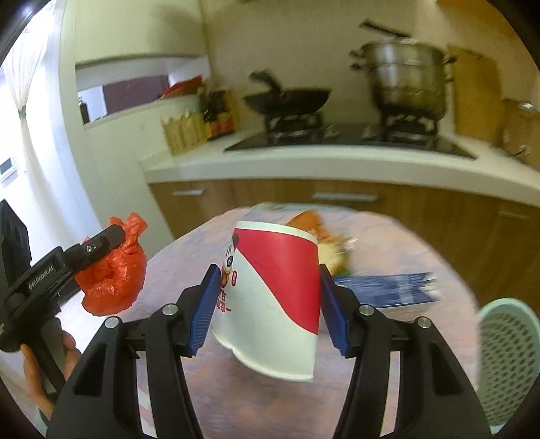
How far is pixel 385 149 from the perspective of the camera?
1.298 feet

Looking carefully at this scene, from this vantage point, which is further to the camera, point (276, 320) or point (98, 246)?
point (98, 246)

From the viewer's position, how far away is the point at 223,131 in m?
0.926

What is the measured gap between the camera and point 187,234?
431 mm

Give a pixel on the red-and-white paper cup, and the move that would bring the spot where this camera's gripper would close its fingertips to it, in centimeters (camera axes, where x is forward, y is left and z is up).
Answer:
[273, 297], offset (-4.0, -0.1, 0.2)

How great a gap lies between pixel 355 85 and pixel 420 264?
0.820m

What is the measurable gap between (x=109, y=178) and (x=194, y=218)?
0.351m

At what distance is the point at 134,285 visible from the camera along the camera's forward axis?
0.426 feet

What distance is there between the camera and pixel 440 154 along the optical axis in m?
0.342

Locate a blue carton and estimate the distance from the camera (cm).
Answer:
(385,287), 17.7 cm

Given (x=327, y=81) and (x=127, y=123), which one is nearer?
(x=127, y=123)

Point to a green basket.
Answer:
[506,355]

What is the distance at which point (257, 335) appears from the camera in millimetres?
86

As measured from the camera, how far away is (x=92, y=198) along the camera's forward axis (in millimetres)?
495

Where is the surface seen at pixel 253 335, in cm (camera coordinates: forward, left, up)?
(8.7, 0.7, -5.4)

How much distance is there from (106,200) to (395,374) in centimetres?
83.0

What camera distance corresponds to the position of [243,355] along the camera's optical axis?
0.284ft

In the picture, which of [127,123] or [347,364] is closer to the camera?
[347,364]

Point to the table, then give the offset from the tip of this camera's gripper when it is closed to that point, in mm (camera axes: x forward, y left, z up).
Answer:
[176, 257], offset (243, 182, -36)

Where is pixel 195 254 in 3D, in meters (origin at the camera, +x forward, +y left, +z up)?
(0.371, 0.139, -0.065)
